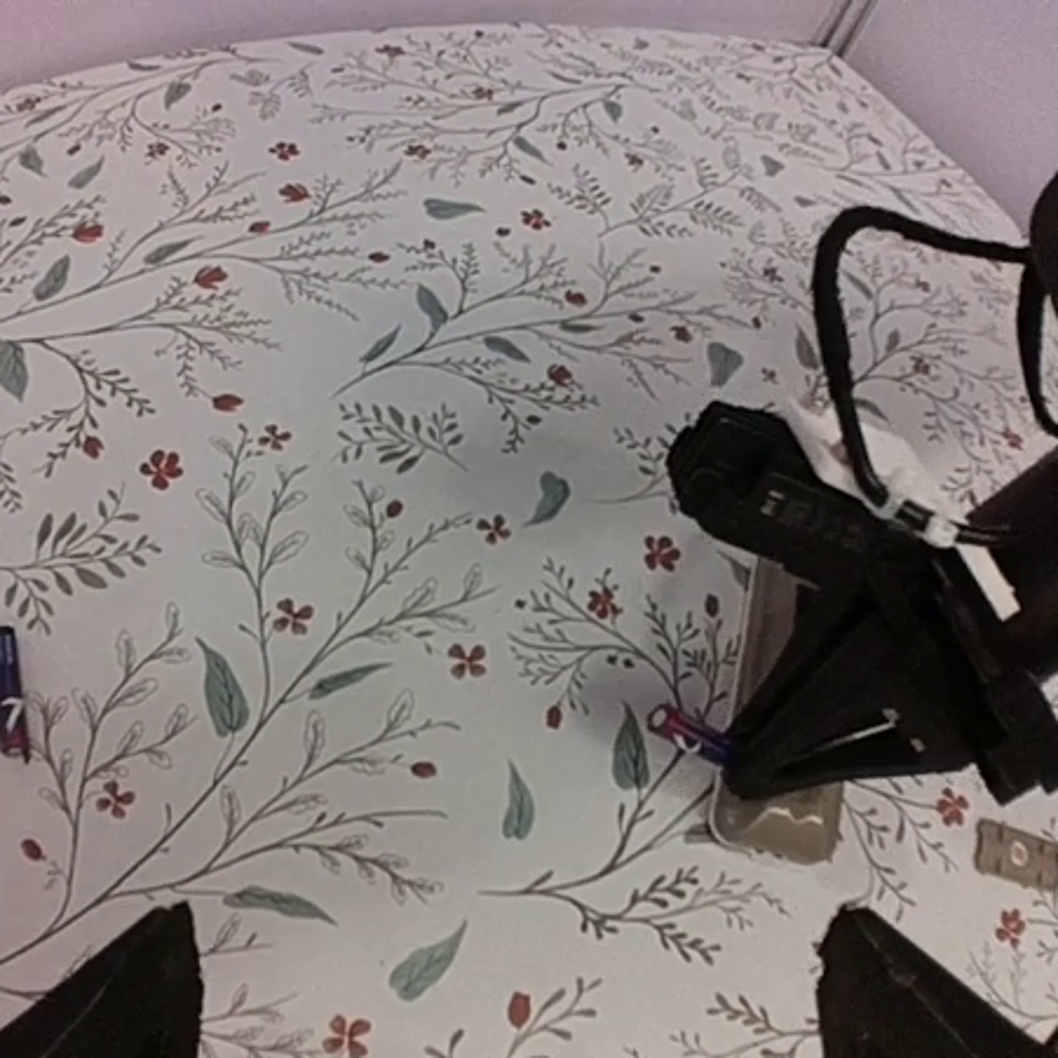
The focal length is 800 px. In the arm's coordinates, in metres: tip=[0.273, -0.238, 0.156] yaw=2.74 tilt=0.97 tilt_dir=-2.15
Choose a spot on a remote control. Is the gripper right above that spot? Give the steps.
Remote control: at (780, 817)
Going straight down, the gripper lands at: (387, 953)
Gap right in the picture ≈ 0.134 m
Gap up in the picture ≈ 0.044 m
Picture right, in the arm's axes = (cos(yaw), sin(yaw)) = (cos(2.74), sin(2.74)) = (-0.920, 0.391)
Picture up, in the arm's axes = (-sin(yaw), cos(yaw)) = (-0.391, -0.920)
Move = gap right × picture right + gap up × picture up = 0.134 × (-0.920, 0.391) + 0.044 × (-0.391, -0.920) = (-0.140, 0.012) m
New position = tip + move = (0.273, -0.238) + (-0.140, 0.012) = (0.133, -0.226) m
Length of the move = √((-0.140)² + 0.012²) = 0.141 m
Lined up (within 0.02 m)? 0.141 ≥ 0.02, so no
